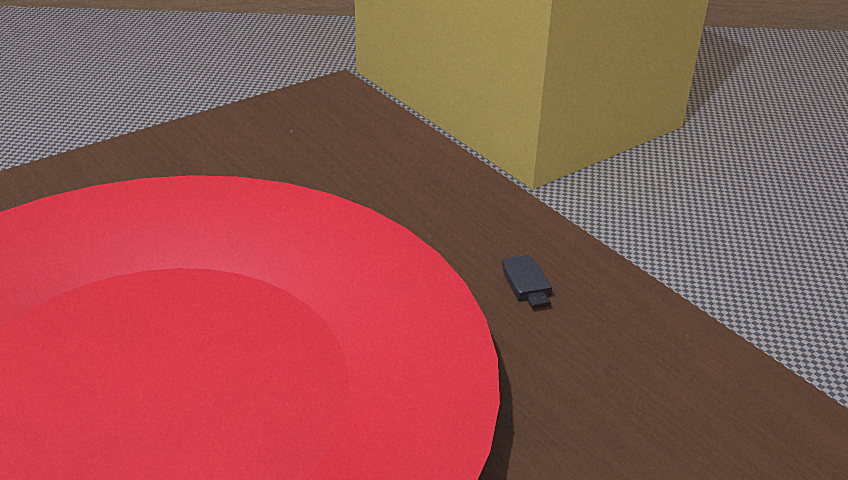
Say whether the spot at (x=84, y=347) sits closer to the lens than the spot at (x=424, y=26) does. Yes or no?
Yes

How far apart, point to point, are the spot at (x=374, y=423) and the plug at (x=527, y=281)?
99 mm

The plug at (x=527, y=281) or the spot at (x=599, y=158), which one's closer?
The plug at (x=527, y=281)

Depth to the spot at (x=353, y=240), please.
382 mm

Find the real distance, not the image one, between the spot at (x=353, y=240) and the spot at (x=84, y=347).
111 mm

What's the range from the camera to the spot at (x=373, y=298)?
357 mm

distance camera the spot at (x=374, y=423)
309 mm

distance the spot at (x=424, y=26) and the spot at (x=373, y=298)
1953 mm

